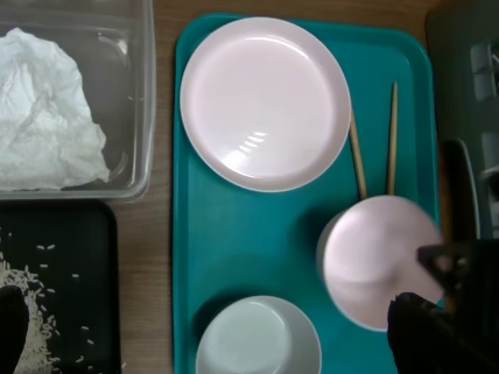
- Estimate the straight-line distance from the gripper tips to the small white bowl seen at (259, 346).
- 332 millimetres
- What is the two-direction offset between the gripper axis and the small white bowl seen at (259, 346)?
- right: 51 millimetres and down: 260 millimetres
